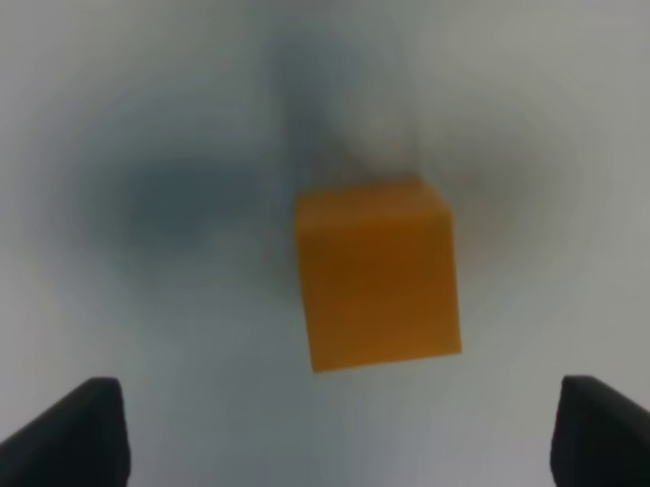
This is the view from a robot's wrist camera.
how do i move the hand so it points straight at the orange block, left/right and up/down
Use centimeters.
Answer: right: 0.9 centimeters; up: 1.0 centimeters
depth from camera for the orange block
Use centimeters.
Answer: 15.6 centimeters
